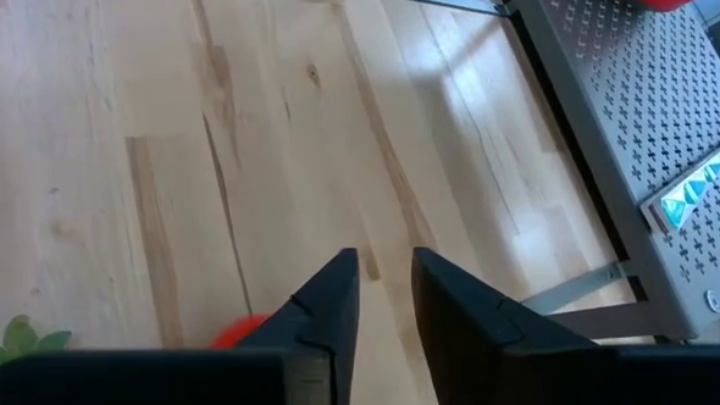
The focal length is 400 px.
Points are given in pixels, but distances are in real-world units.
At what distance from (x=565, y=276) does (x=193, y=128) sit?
1.047 ft

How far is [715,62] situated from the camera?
0.984 ft

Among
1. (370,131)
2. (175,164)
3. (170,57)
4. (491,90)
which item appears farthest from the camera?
(491,90)

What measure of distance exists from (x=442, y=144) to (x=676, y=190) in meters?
0.176

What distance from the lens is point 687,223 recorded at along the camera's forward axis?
190 mm

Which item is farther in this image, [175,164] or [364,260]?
[364,260]

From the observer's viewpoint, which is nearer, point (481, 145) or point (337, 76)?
point (337, 76)

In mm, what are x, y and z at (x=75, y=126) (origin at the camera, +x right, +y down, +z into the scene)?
(-148, -40, 203)

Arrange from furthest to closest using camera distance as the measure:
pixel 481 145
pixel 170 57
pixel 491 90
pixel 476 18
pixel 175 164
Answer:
1. pixel 476 18
2. pixel 491 90
3. pixel 481 145
4. pixel 170 57
5. pixel 175 164

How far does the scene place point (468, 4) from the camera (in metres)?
0.420

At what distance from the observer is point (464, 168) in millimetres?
332

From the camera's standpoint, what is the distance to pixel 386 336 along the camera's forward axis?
0.246 meters

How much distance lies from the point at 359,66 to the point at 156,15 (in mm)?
145

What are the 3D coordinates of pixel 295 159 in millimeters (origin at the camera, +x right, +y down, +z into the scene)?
(-42, -28, 260)

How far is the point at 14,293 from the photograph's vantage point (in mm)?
169

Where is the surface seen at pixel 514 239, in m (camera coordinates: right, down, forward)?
(0.128, 0.031, 0.331)

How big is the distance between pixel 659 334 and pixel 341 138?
20.9cm

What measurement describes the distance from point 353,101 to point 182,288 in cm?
17.7

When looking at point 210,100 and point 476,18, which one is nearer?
point 210,100

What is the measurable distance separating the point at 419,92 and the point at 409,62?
0.029 m

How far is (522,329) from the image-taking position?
6.3 cm

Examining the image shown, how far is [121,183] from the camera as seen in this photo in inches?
8.06

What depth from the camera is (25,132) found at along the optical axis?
0.192m
